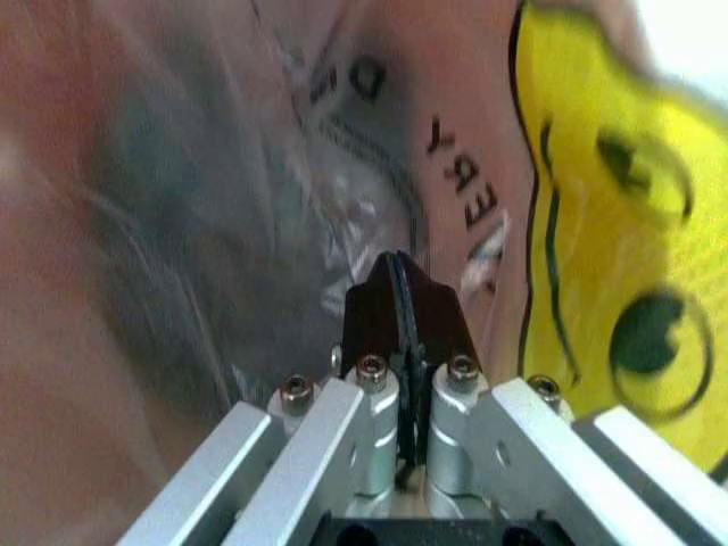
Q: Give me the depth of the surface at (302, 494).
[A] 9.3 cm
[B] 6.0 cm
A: [B] 6.0 cm
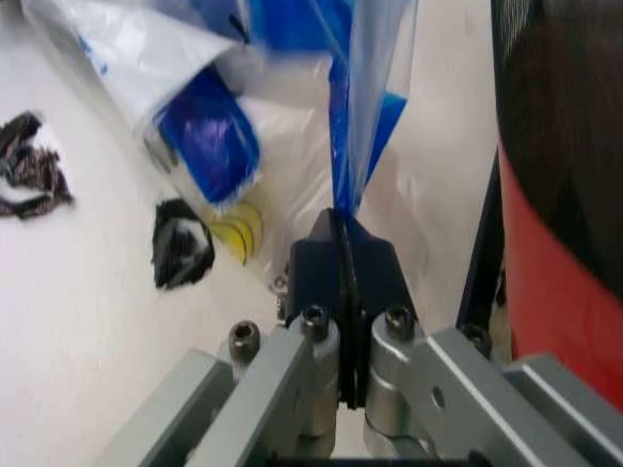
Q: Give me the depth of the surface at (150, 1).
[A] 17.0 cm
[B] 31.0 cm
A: [B] 31.0 cm
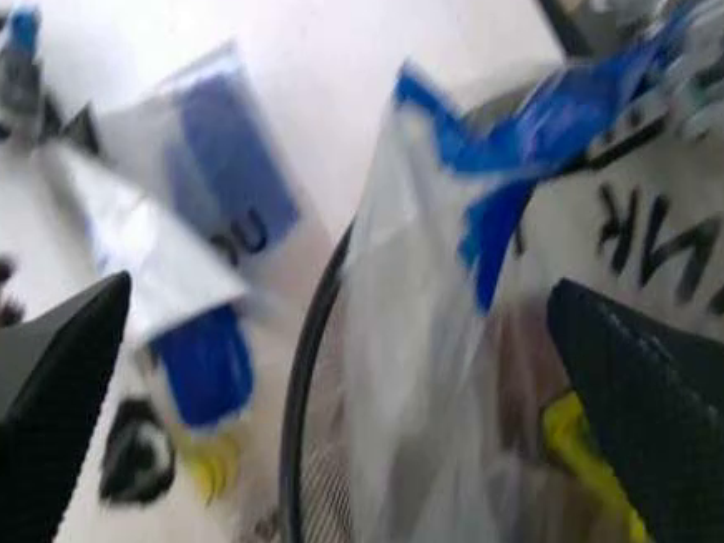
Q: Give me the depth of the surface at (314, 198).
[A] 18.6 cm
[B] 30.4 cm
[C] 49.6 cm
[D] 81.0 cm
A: [C] 49.6 cm
